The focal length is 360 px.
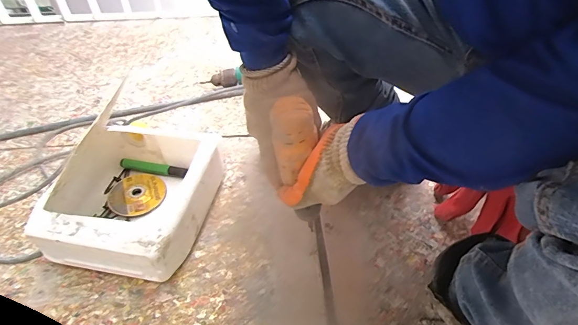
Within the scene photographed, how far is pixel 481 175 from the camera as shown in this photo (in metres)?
0.25

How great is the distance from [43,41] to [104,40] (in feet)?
0.56

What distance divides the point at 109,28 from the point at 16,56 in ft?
0.85

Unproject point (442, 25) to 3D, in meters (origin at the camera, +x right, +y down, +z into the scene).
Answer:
(0.148, -0.132, 0.345)

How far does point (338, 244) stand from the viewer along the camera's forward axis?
1.785ft

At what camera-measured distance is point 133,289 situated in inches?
19.35

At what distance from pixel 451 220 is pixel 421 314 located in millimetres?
228

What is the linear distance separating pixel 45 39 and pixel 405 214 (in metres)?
1.09

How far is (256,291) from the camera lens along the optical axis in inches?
19.12

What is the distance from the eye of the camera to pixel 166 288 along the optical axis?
49.0cm

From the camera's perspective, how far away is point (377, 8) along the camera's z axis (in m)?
0.36

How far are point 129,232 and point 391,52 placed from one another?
1.264 feet

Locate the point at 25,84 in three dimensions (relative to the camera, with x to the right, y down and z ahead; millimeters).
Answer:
(-634, -188, 862)

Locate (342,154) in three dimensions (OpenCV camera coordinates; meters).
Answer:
(0.053, -0.008, 0.358)

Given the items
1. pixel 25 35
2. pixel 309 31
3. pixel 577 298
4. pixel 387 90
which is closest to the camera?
pixel 577 298

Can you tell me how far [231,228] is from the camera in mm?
561

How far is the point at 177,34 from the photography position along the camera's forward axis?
3.487 feet

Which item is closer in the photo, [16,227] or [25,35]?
[16,227]

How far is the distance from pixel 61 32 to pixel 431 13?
1.11m

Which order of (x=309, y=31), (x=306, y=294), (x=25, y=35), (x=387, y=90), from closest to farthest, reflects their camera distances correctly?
(x=309, y=31) < (x=306, y=294) < (x=387, y=90) < (x=25, y=35)

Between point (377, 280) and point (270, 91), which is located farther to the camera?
point (377, 280)

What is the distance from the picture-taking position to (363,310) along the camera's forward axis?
470 mm

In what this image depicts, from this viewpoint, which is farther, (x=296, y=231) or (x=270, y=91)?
(x=296, y=231)
